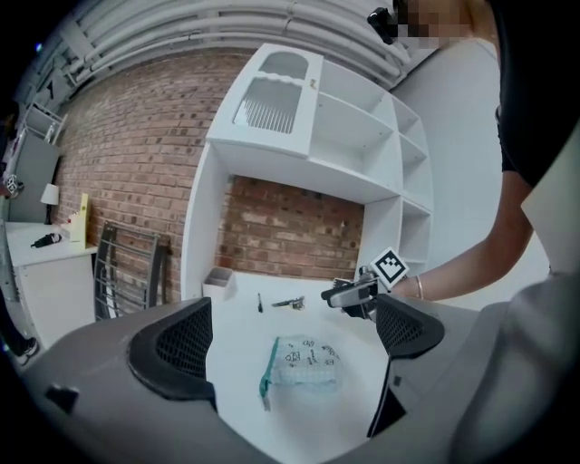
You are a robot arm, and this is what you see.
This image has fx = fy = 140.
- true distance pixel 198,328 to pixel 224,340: 11.3 in
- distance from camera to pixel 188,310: 2.7 in
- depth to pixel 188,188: 22.4 in
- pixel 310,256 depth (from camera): 27.9 in
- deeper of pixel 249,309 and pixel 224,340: pixel 249,309
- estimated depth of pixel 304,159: 14.7 in
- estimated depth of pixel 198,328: 2.9 in
